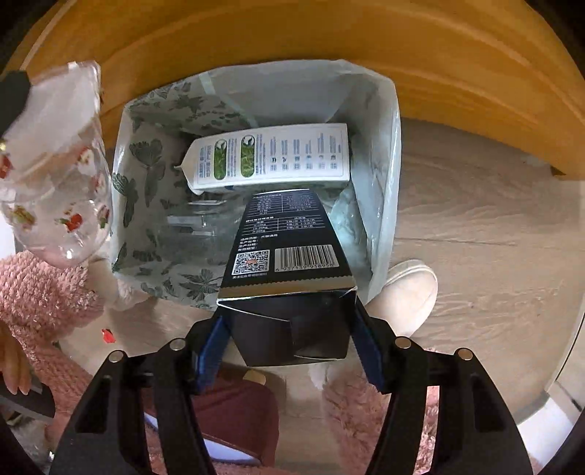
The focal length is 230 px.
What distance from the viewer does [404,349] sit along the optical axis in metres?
0.069

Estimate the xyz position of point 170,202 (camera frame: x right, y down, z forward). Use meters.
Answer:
(-0.166, -0.056, 0.277)

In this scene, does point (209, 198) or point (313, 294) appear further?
point (209, 198)

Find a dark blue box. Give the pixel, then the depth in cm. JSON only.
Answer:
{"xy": [288, 234], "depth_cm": 13.3}

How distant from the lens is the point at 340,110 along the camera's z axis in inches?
7.87

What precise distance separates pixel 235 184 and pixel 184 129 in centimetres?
10.8

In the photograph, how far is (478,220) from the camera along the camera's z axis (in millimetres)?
301

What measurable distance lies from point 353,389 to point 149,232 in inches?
11.79

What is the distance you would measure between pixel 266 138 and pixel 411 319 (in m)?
0.317

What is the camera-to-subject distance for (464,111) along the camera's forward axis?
0.575 feet

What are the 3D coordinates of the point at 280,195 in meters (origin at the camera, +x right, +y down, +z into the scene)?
(-0.009, -0.040, 0.192)

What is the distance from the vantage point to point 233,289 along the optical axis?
9.6 cm

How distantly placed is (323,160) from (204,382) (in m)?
0.229

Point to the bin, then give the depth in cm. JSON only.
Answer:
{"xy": [132, 182], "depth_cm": 19.7}

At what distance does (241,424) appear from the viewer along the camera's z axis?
0.237 meters

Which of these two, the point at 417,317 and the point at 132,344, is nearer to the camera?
the point at 417,317

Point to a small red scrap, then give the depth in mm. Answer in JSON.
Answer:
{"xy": [108, 335], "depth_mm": 457}

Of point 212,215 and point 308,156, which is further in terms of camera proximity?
point 212,215

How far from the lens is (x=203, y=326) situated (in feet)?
0.286

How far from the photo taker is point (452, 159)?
11.49 inches

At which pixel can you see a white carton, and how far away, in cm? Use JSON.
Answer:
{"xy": [270, 156], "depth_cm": 24.4}
